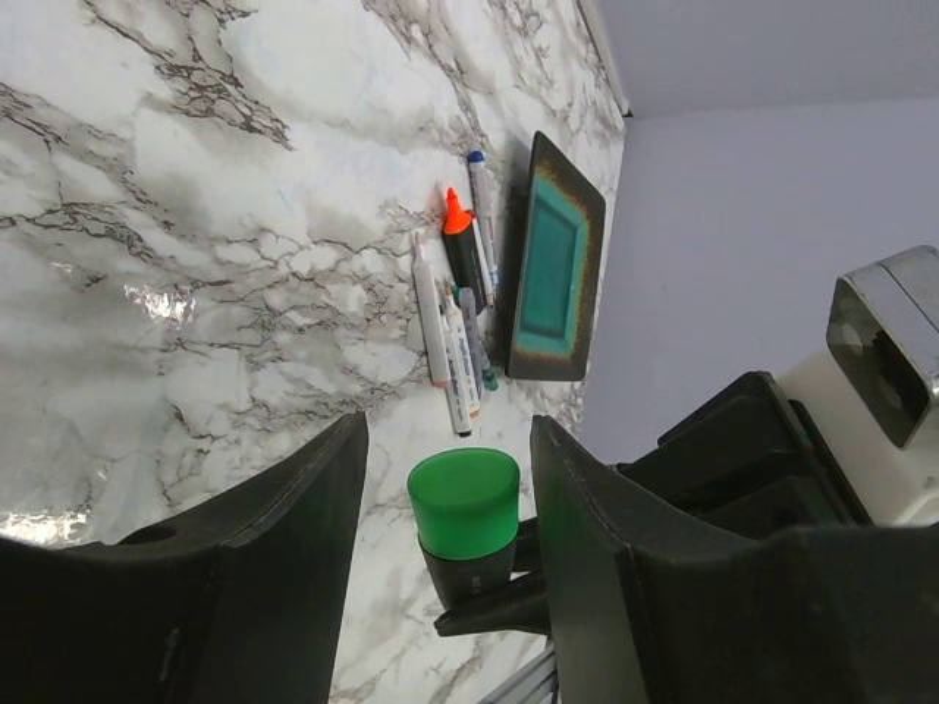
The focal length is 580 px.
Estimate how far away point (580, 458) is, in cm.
11.0
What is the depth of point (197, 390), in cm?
24.4
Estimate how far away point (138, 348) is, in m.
0.22
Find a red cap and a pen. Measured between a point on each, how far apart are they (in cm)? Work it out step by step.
Red cap: pixel (458, 219), depth: about 39.5 cm
Pen: pixel (429, 301), depth: about 38.3 cm
Gap across the image: about 6.1 cm
Depth gap = 39.5 - 38.3 = 1.2 cm
Distance = sqrt(gap across the image^2 + depth gap^2) = sqrt(6.1^2 + 1.2^2) = 6.2 cm
